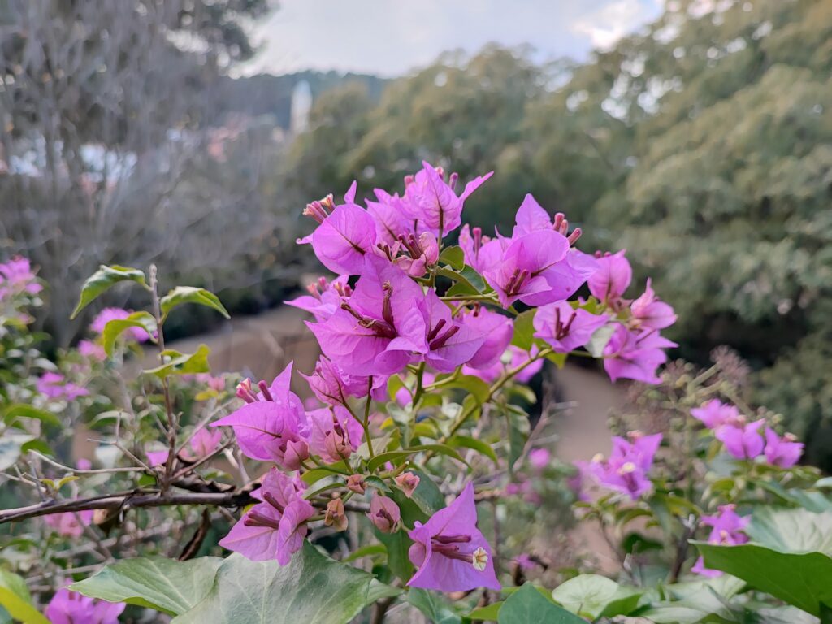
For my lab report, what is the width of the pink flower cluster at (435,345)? 178 mm
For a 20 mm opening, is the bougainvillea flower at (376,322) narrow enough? no
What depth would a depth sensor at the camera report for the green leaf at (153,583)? 270 mm
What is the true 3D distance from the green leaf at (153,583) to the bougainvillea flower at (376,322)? 145 mm
